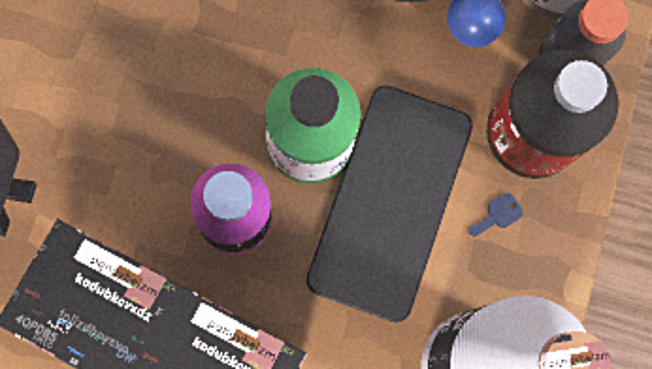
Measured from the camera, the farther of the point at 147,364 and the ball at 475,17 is the ball at 475,17.
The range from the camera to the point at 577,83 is 72.3 cm.
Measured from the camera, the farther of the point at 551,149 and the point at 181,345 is the point at 551,149.
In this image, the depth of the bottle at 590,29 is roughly 77.5 cm.
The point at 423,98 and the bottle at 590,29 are 14.2 cm apart.
